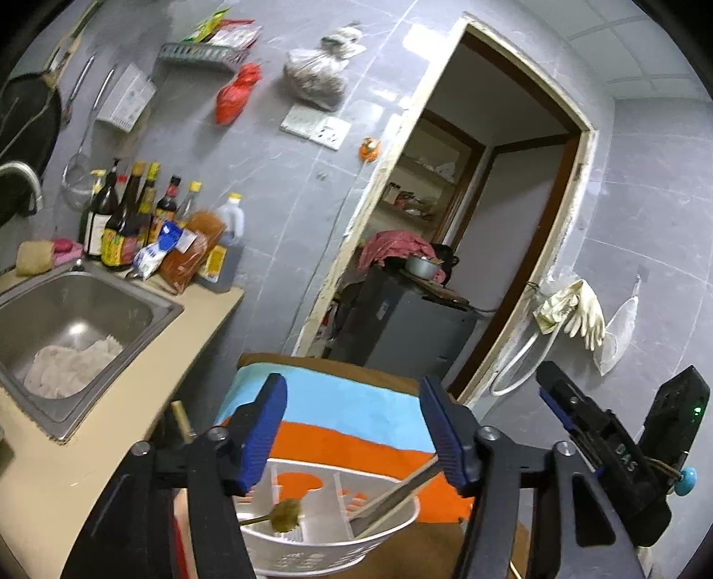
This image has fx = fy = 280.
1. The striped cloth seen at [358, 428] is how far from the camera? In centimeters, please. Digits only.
42.1
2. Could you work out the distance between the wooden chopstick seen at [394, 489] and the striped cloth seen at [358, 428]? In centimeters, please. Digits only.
22.7
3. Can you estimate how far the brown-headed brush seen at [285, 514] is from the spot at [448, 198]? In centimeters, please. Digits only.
224.6
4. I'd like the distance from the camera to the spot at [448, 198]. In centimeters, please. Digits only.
205.1
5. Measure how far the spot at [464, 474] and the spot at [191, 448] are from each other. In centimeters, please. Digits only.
8.3
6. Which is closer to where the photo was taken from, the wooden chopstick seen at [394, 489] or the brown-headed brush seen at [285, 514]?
brown-headed brush
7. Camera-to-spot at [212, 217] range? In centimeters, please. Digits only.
61.7
